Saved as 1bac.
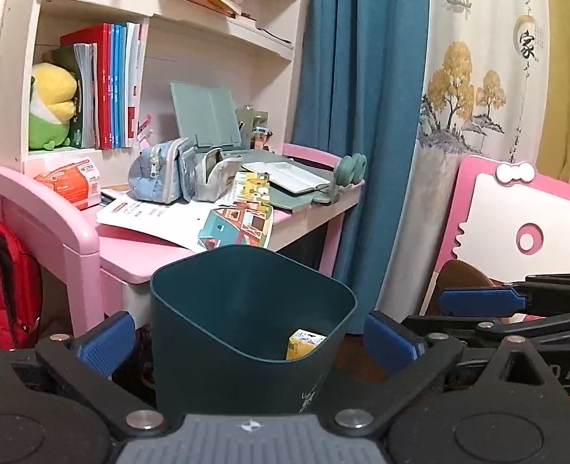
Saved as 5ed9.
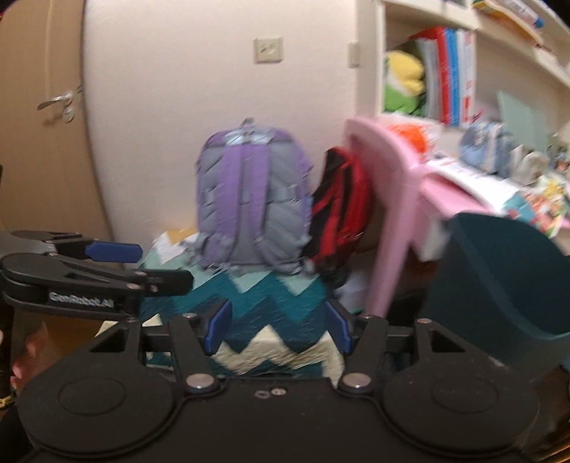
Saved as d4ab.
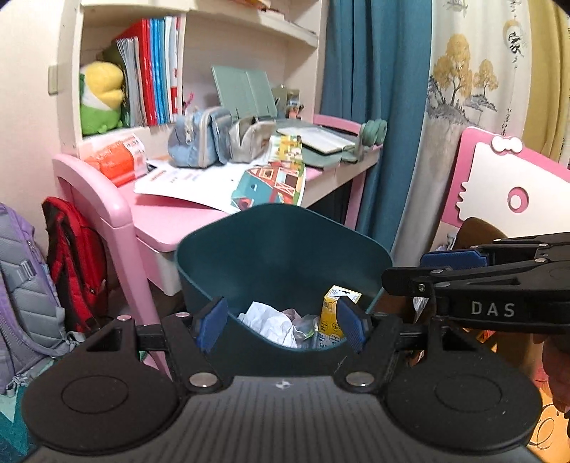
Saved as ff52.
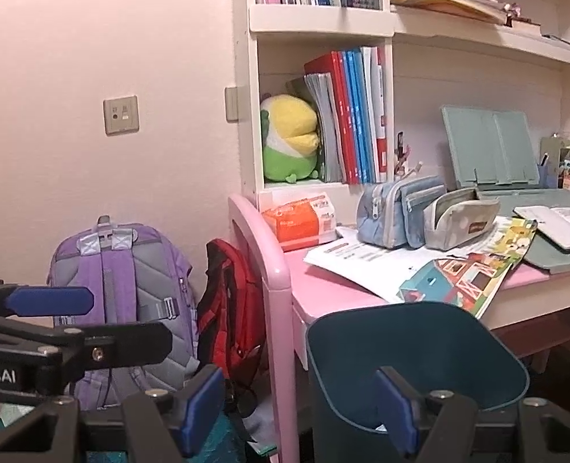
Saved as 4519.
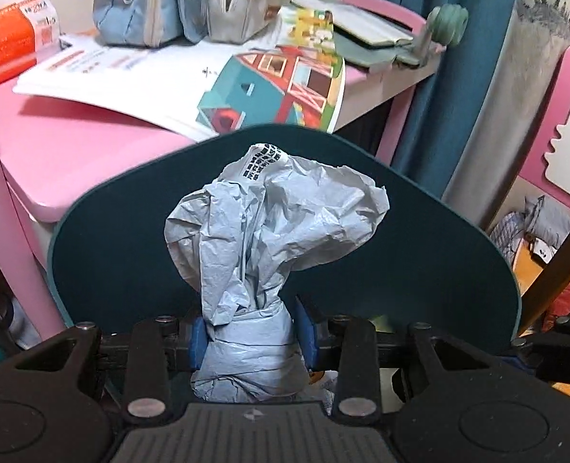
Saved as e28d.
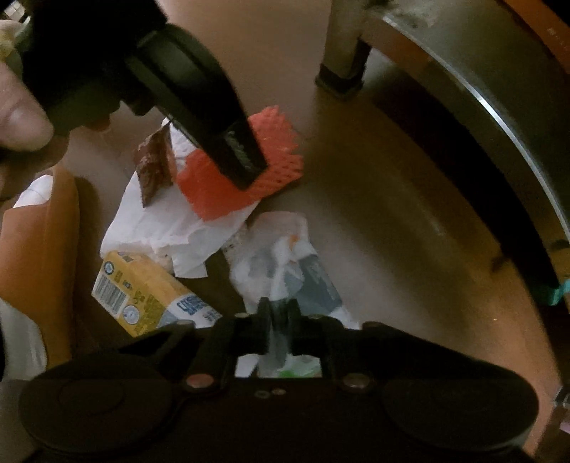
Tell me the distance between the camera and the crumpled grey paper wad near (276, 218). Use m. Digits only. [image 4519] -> 0.124
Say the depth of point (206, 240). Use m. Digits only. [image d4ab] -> 0.338
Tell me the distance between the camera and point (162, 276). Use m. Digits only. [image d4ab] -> 0.347
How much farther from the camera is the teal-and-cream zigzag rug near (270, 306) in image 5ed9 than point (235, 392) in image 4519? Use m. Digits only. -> 0.547
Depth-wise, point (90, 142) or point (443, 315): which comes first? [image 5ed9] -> point (443, 315)
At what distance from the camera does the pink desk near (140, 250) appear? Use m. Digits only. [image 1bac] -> 0.489
